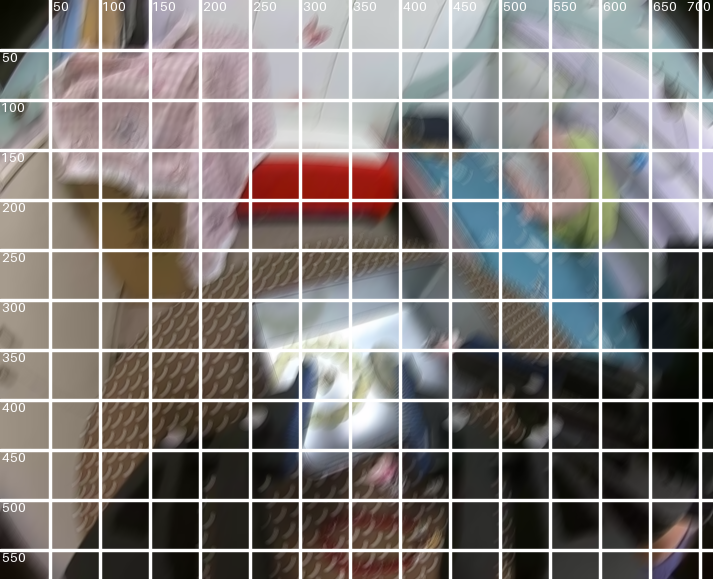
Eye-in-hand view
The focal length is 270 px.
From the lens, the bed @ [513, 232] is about 98.8 cm away.
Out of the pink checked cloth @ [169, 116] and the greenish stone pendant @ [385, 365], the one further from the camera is the pink checked cloth.
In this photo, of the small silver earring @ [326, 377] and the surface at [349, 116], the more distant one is the surface at [349, 116].
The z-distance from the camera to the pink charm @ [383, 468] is 15.9 cm.
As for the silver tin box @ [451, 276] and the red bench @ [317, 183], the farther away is the red bench.
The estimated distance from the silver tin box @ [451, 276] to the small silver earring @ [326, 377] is 11.7 cm.
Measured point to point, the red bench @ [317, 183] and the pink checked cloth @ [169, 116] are 78.3 cm apart.
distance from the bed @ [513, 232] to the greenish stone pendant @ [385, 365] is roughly 105.4 cm
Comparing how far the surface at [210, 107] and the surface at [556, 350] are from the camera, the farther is the surface at [210, 107].
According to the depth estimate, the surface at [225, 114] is 51.4 cm from the camera.
